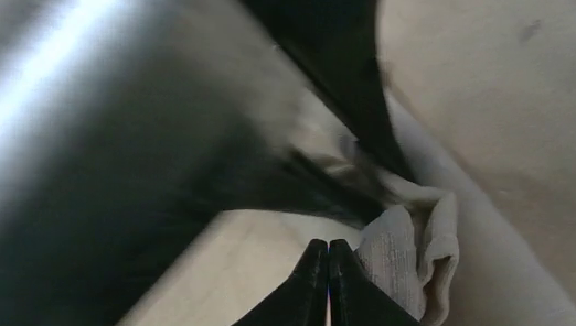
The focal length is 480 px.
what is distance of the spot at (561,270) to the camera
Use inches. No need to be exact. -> I'd estimate 6 inches.
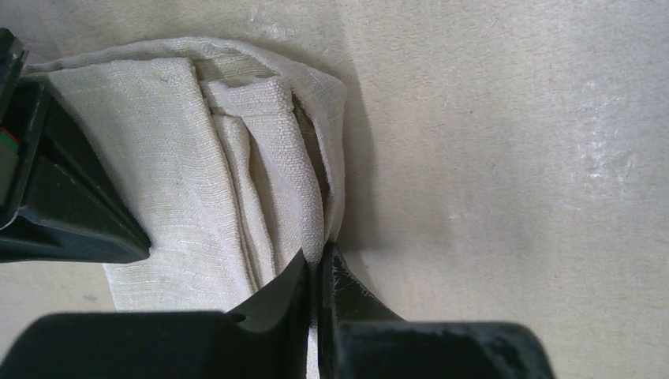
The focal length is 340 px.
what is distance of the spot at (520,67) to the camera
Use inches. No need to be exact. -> I'd estimate 4 inches.
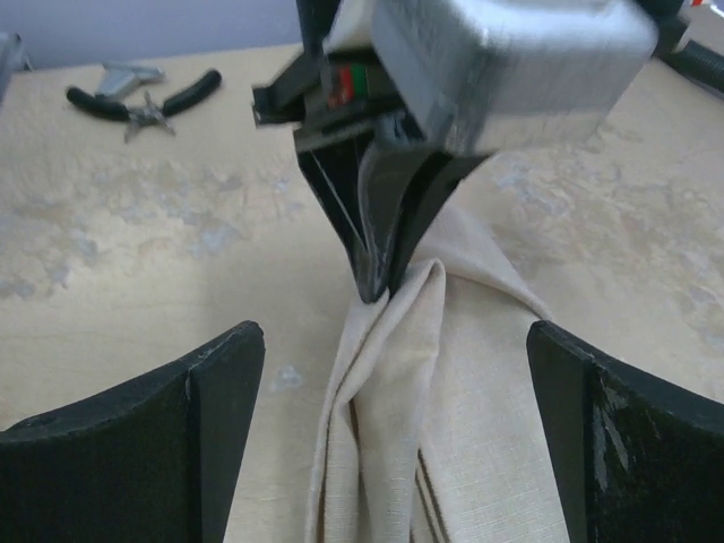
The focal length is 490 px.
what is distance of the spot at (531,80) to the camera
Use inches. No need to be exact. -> I'd estimate 3 inches.
